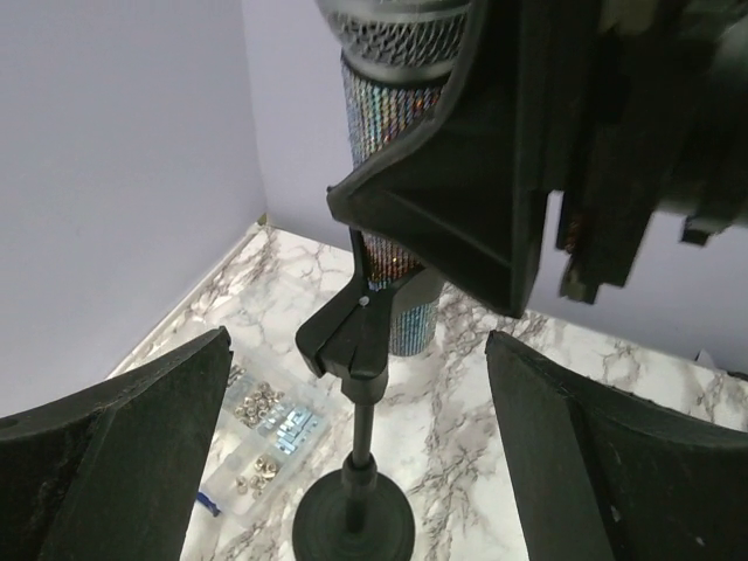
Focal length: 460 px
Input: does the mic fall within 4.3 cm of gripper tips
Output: No.
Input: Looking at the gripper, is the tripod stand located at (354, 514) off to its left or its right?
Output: Easy: left.
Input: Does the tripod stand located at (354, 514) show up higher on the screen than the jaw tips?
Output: No.
